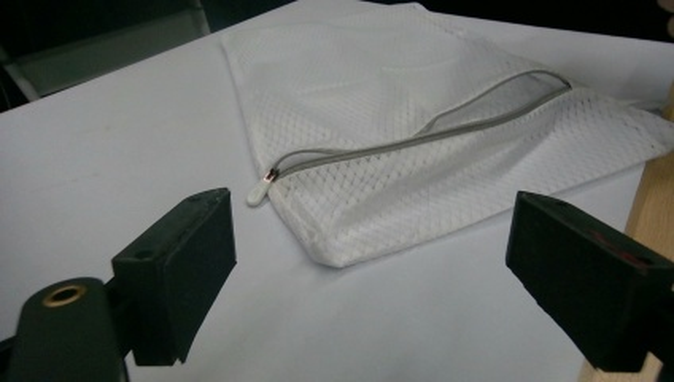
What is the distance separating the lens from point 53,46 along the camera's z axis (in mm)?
1313

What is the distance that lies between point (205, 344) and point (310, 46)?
347 mm

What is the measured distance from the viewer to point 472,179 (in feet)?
0.750

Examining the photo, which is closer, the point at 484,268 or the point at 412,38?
the point at 484,268

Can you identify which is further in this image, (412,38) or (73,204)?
(412,38)

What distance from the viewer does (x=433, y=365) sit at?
5.90 inches

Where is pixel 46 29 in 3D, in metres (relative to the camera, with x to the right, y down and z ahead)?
(-1.090, -0.607, 1.286)

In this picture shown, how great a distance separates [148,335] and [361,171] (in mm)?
183

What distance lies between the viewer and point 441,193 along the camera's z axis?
0.723 feet

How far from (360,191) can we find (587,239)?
0.156m

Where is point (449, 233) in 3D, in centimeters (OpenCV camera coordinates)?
(6.5, 2.4, 20.1)

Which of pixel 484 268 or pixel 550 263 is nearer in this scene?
pixel 550 263

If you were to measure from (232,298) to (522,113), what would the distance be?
255mm

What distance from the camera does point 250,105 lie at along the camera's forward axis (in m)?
0.315

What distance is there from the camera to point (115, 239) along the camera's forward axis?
214mm

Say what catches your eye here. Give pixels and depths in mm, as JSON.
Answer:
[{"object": "bag", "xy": [396, 88], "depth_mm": 322}]

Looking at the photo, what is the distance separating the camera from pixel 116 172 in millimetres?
263

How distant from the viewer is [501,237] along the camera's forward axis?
197 millimetres
